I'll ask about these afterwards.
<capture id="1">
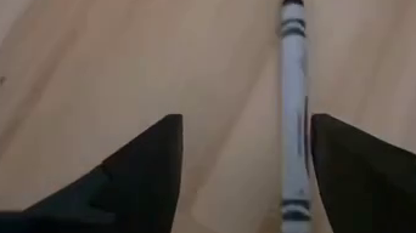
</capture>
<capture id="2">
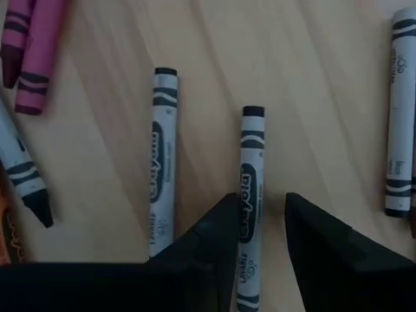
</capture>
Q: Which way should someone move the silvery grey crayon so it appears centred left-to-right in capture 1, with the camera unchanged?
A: Left.
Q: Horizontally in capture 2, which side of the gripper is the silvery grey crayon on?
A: Right.
